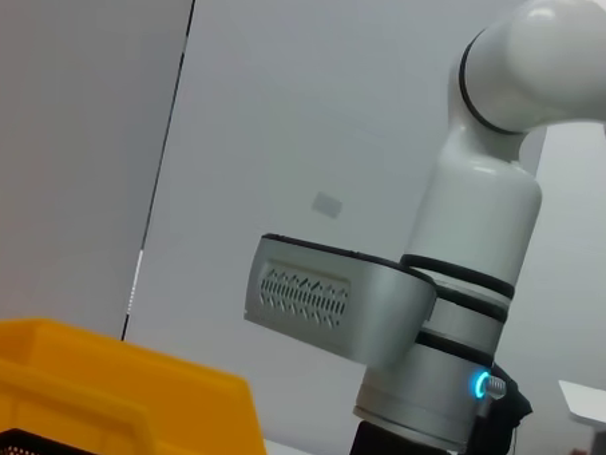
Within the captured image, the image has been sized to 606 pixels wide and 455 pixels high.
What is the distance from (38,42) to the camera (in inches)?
25.09

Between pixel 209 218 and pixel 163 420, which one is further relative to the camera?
pixel 209 218

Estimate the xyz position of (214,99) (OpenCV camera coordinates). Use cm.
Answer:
(-9.4, -13.6, 87.1)

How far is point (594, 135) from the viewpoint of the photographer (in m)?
2.448

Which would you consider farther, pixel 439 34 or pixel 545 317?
pixel 545 317

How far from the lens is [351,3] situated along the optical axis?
84.6 cm

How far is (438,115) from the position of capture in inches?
32.77

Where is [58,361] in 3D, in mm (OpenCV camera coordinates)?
(-180, 99, 597)

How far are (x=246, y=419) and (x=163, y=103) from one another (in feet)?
1.372

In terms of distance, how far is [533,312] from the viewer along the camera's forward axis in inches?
97.27

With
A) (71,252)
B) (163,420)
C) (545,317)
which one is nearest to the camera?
(163,420)

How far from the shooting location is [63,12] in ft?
2.168

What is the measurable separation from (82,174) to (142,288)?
18.3cm

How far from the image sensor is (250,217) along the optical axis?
865mm

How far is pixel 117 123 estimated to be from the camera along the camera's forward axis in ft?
2.559

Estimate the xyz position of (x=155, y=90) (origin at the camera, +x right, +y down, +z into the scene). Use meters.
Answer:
(-0.150, -0.140, 0.838)

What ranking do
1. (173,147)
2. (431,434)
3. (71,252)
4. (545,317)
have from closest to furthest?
(431,434), (71,252), (173,147), (545,317)

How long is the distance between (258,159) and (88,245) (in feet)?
0.658

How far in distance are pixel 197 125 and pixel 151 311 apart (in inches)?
8.15

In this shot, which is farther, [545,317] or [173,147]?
[545,317]

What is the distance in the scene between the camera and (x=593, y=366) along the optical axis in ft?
7.964

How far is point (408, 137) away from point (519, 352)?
1.793 metres

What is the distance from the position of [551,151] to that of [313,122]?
1779 millimetres
